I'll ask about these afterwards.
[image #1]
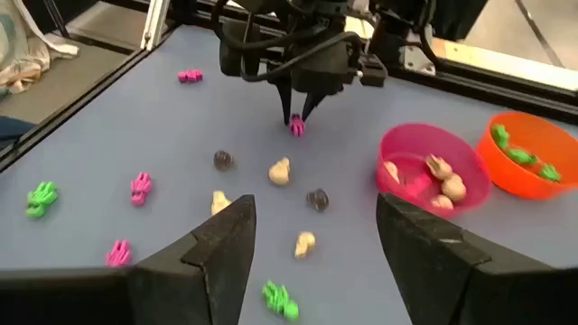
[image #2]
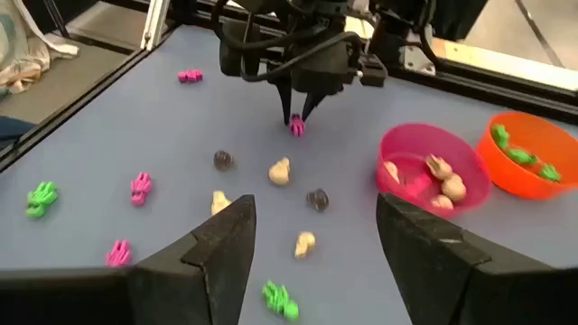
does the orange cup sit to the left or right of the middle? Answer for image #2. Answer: right
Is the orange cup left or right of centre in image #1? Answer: right
